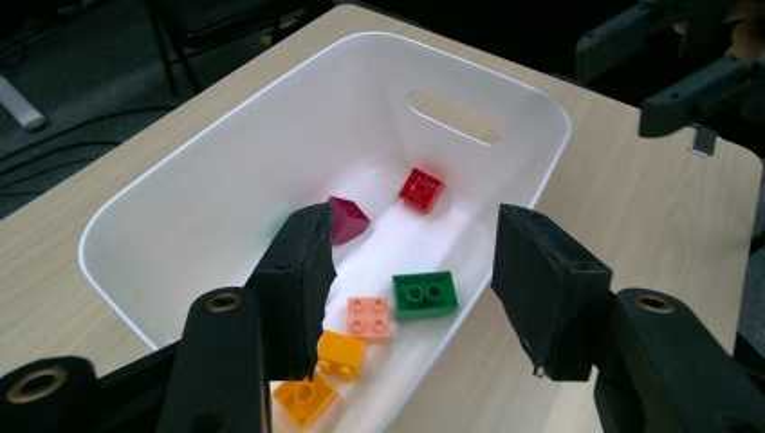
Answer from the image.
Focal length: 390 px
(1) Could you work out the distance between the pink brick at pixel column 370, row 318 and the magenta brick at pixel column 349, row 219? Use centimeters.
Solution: Approximately 8.6 centimeters.
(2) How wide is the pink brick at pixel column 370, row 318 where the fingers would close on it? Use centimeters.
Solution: That'd be about 3.1 centimeters.
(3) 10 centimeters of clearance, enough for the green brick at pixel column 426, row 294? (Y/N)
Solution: Y
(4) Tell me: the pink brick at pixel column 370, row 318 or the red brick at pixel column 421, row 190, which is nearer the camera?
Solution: The pink brick, I think.
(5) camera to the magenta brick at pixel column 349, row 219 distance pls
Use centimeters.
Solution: Its depth is about 33.4 centimeters.
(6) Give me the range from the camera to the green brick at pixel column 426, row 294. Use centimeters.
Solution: 30.4 centimeters, roughly.
